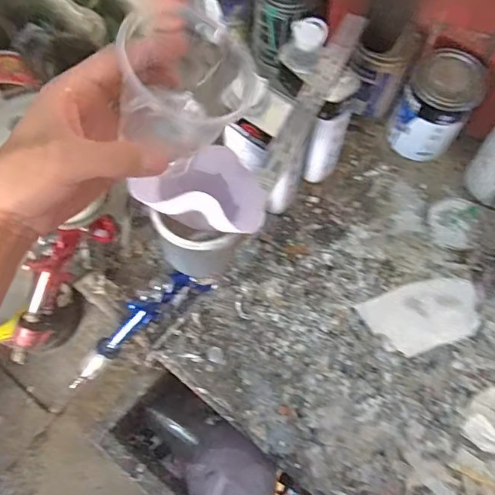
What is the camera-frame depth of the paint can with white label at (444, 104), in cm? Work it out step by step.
Edges: (467, 52), (406, 159)
True size across the line of sight ≈ 19.4 cm
Apparent size = √((467 − 406)² + (159 − 52)²) = 123 px
Focal length ≈ 450 px
Depth = focal length × true size / apparent size = 450 × 19.4 / 123 = 71.0 cm
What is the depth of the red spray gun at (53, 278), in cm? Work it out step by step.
Edges: (80, 227), (19, 364)
True size across the line of sight ≈ 21.2 cm
Apparent size = √((80 − 19)² + (364 − 227)²) = 150 px
Depth = focal length × true size / apparent size = 450 × 21.2 / 150 = 63.6 cm
